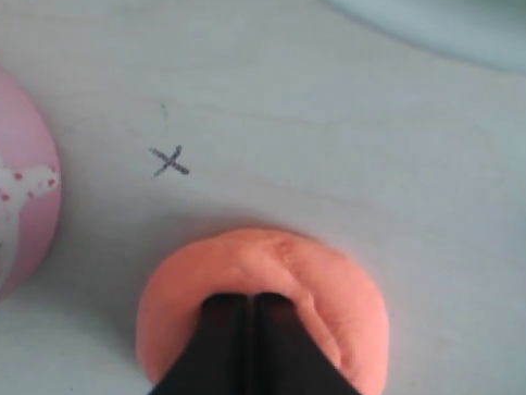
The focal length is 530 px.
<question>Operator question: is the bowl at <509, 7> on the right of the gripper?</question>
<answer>yep</answer>
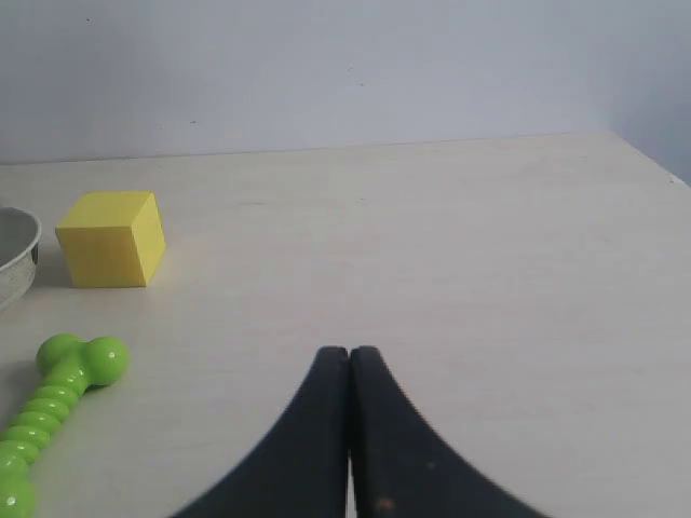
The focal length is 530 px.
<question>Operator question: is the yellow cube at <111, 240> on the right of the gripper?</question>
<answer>nope</answer>
